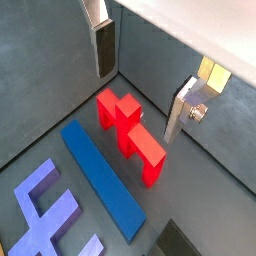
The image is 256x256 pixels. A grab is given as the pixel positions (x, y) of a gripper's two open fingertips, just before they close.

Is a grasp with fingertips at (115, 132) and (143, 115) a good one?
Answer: Yes

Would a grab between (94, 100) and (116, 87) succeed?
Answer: No

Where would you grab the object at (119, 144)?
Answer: [[113, 136], [142, 108]]

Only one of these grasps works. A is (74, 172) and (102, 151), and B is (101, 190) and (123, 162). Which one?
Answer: A

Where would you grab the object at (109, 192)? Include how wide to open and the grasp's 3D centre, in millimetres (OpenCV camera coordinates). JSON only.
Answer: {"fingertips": [[86, 191], [111, 164]], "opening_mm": 60, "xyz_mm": [-48, 69, 295]}

